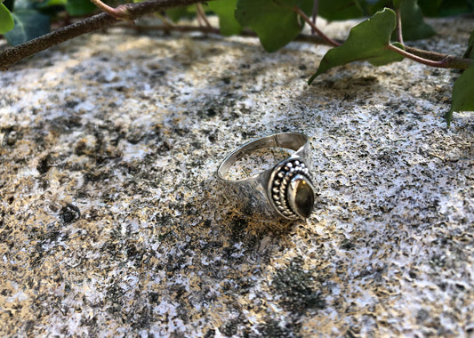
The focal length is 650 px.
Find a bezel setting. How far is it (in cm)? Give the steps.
Location: (292, 189)
Edges: (287, 159), (296, 219)
Apparent size = sqrt((296 - 287)^2 + (219 - 159)^2) = 61 px
Real size ≈ 1.3 cm
Depth = focal length * real size / apparent size = 650 * 1.3 / 61 = 13.9 cm
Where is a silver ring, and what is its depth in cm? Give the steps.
Location: (275, 181)
Edges: (218, 180), (312, 179)
Apparent size = sqrt((312 - 218)^2 + (180 - 179)^2) = 94 px
Real size ≈ 2.0 cm
Depth = focal length * real size / apparent size = 650 * 2.0 / 94 = 13.8 cm
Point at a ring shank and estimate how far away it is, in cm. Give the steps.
Location: (261, 144)
Edges: (217, 170), (304, 134)
Apparent size = sqrt((304 - 217)^2 + (170 - 134)^2) = 94 px
Real size ≈ 2.3 cm
Depth = focal length * real size / apparent size = 650 * 2.3 / 94 = 15.9 cm
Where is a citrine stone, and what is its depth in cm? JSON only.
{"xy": [301, 197], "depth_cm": 13.6}
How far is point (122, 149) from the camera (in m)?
0.161
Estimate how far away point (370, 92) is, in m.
0.167
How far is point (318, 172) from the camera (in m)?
0.148
